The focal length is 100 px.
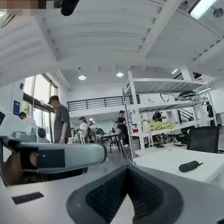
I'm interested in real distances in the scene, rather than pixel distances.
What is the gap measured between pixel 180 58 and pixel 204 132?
96.05 inches

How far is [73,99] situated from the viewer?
775.8cm

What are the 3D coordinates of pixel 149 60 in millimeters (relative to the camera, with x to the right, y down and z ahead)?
(897, -1307, 2124)

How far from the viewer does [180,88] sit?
1896 mm

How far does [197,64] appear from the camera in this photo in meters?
2.168

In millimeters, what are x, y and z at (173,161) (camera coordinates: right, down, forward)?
(565, 464, 705)

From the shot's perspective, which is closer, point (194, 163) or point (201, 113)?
point (194, 163)

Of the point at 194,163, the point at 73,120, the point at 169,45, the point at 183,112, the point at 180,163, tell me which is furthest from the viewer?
the point at 73,120

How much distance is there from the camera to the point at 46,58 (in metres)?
1.794

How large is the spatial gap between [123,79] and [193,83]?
6.545m

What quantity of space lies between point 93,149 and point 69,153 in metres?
0.024

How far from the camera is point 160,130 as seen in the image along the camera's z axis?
127.5 cm

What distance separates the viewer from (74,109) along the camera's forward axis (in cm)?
773.3

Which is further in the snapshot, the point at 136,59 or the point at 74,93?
the point at 74,93

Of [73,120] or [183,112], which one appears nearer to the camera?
[183,112]

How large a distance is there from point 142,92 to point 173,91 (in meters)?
0.891

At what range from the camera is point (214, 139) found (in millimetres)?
719

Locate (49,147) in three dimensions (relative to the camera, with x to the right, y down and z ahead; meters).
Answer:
(-0.066, 0.036, 0.089)

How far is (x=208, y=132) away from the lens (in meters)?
0.832

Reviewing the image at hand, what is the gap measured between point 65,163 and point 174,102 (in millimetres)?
1714

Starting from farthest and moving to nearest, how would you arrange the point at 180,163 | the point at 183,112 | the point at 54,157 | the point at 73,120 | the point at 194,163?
the point at 73,120 → the point at 183,112 → the point at 180,163 → the point at 194,163 → the point at 54,157

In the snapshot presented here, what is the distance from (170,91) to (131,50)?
54.87 inches

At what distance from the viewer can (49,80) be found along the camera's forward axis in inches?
223.57
